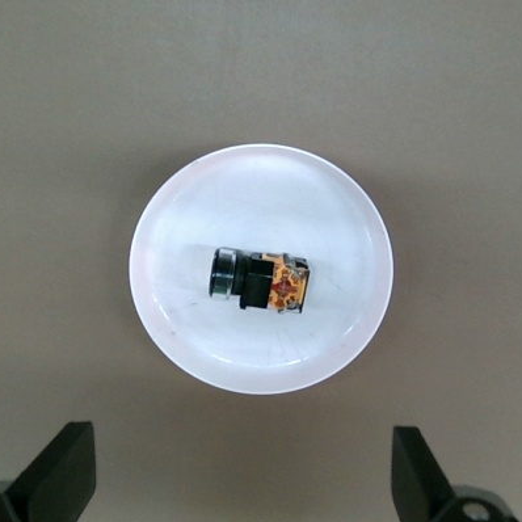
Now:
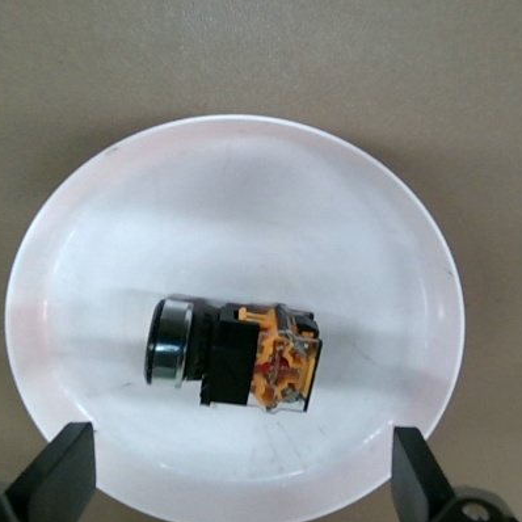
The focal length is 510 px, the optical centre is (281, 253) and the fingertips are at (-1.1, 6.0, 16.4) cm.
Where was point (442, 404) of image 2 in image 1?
[381, 315]
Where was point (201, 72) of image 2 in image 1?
[242, 119]
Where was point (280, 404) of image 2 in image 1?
[285, 309]
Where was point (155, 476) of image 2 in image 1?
[210, 363]
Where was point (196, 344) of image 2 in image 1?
[238, 272]
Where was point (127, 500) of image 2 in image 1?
[194, 374]
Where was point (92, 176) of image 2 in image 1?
[180, 178]
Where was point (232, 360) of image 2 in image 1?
[258, 281]
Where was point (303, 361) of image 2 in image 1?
[299, 282]
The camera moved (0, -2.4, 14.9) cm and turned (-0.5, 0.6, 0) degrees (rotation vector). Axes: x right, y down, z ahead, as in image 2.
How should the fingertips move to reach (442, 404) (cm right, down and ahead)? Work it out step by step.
Match in image 1: (381, 315)
Lens distortion: small
Without the rotation = (381, 315) rotated by (0.5, -0.6, 0) degrees = (375, 310)
Parallax in y = 310 - 404 = -94 px
Pixels from centre = 310 - 253 = 57 px
Depth = (focal length * move down - pixels from centre * move ahead) / parallax = (510 * (-2.4) - 57 * 14.9) / (-94) = (-1224 - 849.3) / (-94) = -2073.3 / (-94) = 22.1 cm
Right of the camera = (x - centre x) * depth / focal length = (442 - 281) * 22.1 / 510 = 7.0 cm
Down from the camera = (y - centre y) * depth / focal length = (404 - 253) * 22.1 / 510 = 6.5 cm
Offset = (right, down, depth) - fingertips = (7.0, 6.5, 22.1) - (-1.1, 6.0, 16.4) = (8.1, 0.5, 5.7) cm
Between the fingers? no
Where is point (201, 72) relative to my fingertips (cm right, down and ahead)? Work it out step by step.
Match in image 1: (242, 119)
Lens distortion: small
Without the rotation = (242, 119) rotated by (0.5, -0.6, 0) degrees = (237, 114)
Parallax in y = 114 - 72 = 42 px
Pixels from centre = 114 - 253 = -139 px
Depth = (focal length * move down - pixels from centre * move ahead) / parallax = (510 * (-2.4) - (-139) * 14.9) / 42 = (-1224 - (-2071.1)) / 42 = 847.1 / 42 = 20.2 cm
Right of the camera = (x - centre x) * depth / focal length = (201 - 281) * 20.2 / 510 = -3.2 cm
Down from the camera = (y - centre y) * depth / focal length = (72 - 253) * 20.2 / 510 = -7.2 cm
Offset = (right, down, depth) - fingertips = (-3.2, -7.2, 20.2) - (-1.1, 6.0, 16.4) = (-2.1, -13.2, 3.8) cm
Between the fingers? no
